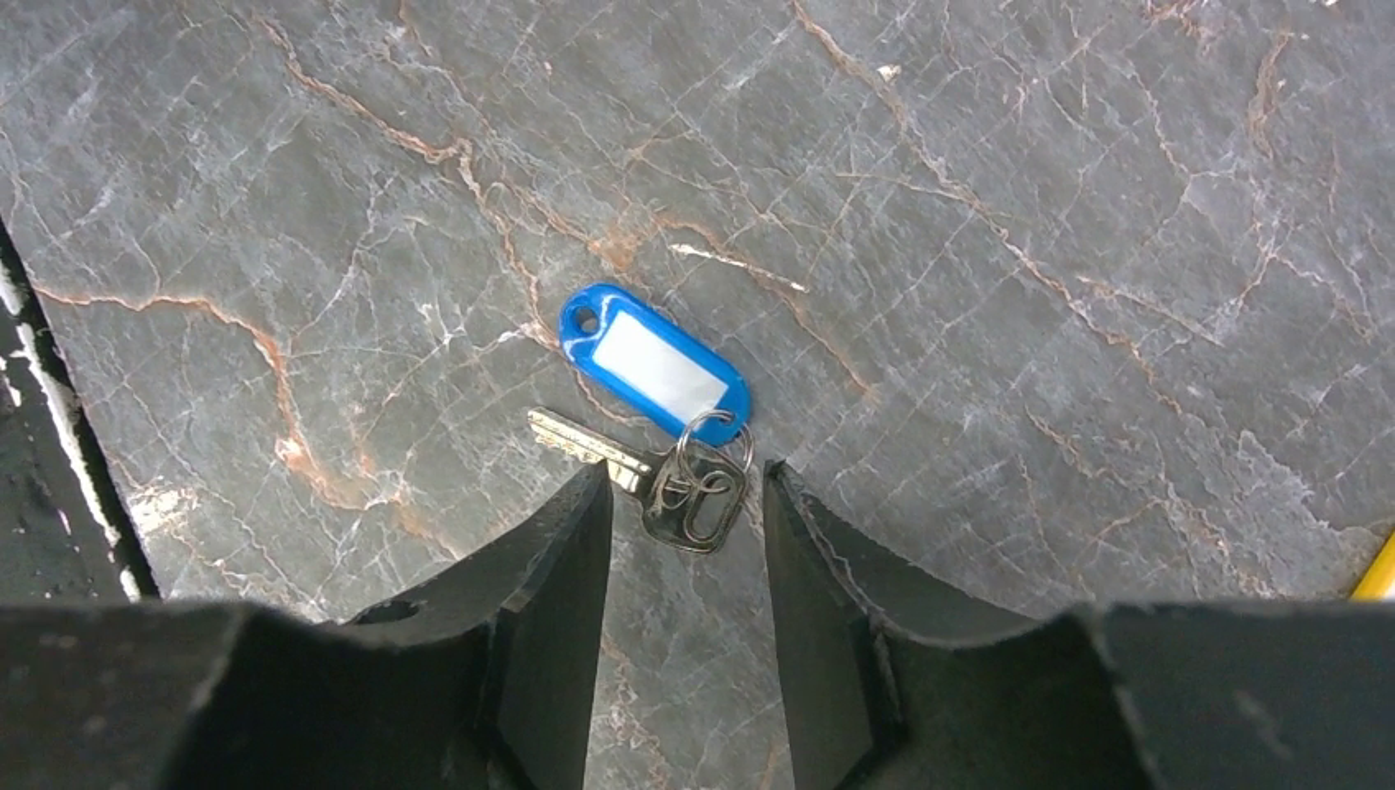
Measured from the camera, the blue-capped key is 16 centimetres away.
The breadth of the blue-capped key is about 2 centimetres.
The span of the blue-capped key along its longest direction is 5 centimetres.
